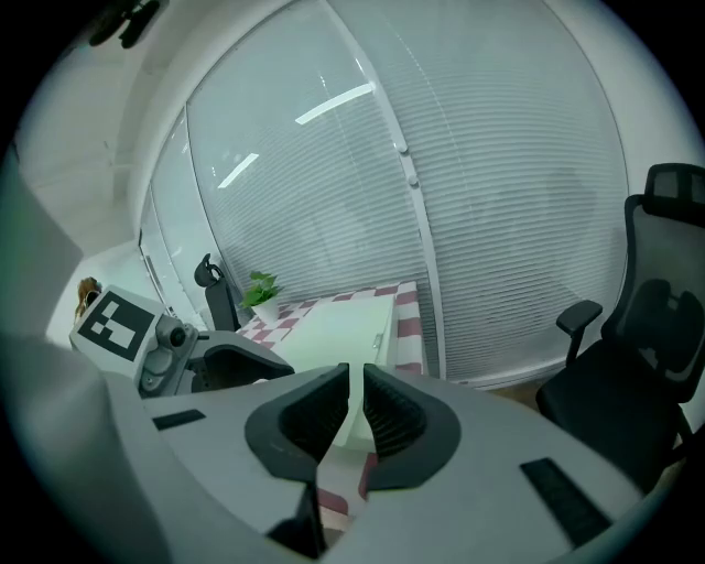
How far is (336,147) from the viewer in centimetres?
49.9

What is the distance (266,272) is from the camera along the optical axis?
0.81 m

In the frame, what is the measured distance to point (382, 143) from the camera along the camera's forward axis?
457 mm

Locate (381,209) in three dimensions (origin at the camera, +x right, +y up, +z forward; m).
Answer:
(0.096, 0.248, 0.551)

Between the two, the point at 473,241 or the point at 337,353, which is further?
the point at 473,241

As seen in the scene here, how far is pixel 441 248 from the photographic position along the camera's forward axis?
53.4 cm

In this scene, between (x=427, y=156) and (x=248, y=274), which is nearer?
(x=427, y=156)

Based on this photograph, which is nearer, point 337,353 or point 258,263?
point 337,353

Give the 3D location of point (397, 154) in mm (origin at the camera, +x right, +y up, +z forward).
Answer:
(141, 414, 461)

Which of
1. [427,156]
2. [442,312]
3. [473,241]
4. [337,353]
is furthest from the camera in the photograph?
[442,312]

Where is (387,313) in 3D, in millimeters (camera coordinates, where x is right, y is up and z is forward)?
(69, -68, 340)

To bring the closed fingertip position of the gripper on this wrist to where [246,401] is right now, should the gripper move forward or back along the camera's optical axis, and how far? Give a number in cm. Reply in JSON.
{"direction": "back", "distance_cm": 5.2}

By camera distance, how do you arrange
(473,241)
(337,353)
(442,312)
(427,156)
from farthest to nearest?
(442,312) > (473,241) > (427,156) > (337,353)

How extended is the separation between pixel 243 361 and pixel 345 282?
55.8cm

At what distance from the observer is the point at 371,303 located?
40.2cm

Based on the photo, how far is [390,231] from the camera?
1.875ft

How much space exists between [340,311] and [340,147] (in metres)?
0.56

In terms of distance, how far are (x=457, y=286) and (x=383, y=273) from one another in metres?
0.29

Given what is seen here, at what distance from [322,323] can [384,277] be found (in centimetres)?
34.5

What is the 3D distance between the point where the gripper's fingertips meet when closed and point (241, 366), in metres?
0.14

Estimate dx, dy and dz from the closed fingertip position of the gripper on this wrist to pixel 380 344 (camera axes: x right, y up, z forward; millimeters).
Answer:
(50, -50, 152)

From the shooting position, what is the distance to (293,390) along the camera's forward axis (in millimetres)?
70

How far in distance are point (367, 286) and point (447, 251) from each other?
334 millimetres

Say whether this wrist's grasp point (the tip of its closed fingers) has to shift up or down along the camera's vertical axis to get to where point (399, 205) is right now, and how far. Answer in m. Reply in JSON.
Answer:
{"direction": "up", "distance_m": 0.310}

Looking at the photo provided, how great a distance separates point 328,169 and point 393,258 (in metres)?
0.41

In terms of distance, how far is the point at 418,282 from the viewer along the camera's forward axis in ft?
2.02

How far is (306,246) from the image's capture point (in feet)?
2.26
